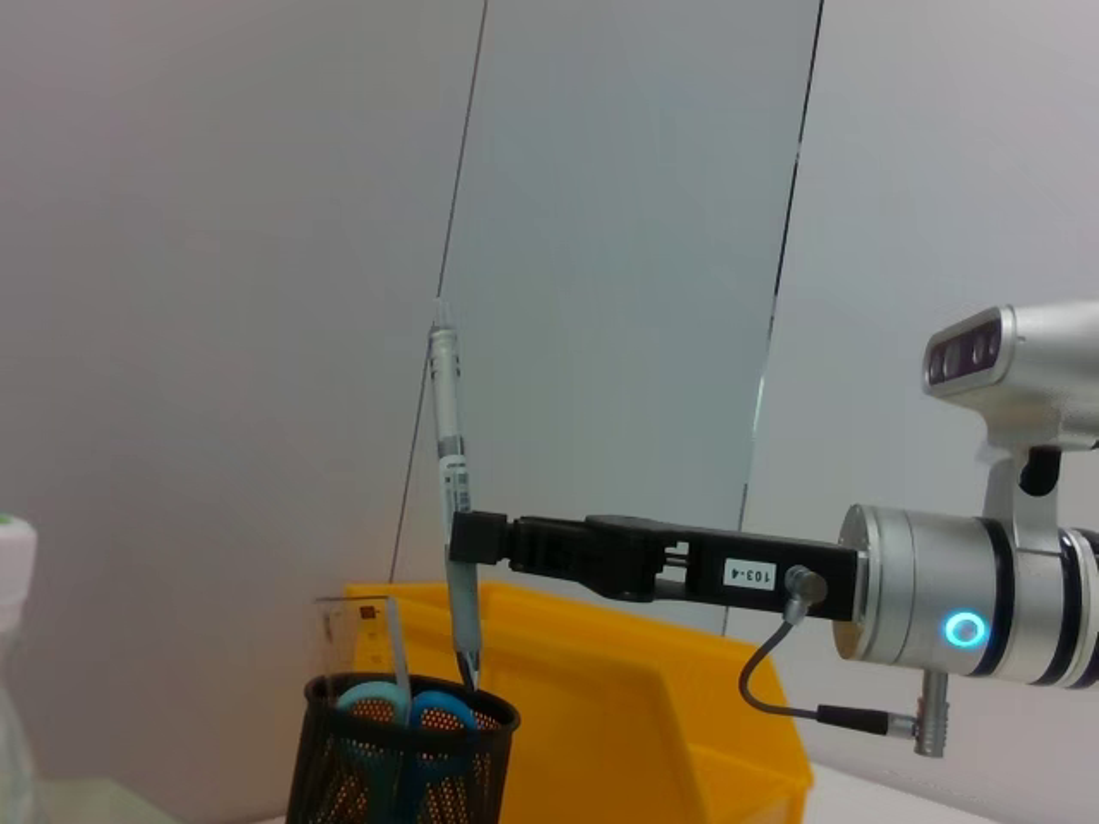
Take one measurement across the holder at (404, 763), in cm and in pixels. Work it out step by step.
Real size ~ 7.5 cm
Edges: (307, 705), (512, 736)
Size in the image = sqrt((512 - 307)**2 + (736 - 705)**2) = 207 px
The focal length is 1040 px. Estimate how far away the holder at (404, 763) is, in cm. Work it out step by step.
Depth = focal length * real size / size in the image = 1040 * 7.5 / 207 = 37.7 cm
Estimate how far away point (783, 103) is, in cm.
90.2
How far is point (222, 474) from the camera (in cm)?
50.0
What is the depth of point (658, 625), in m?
0.596
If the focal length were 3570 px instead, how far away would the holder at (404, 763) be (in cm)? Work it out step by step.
Depth = focal length * real size / size in the image = 3570 * 7.5 / 207 = 129.3 cm
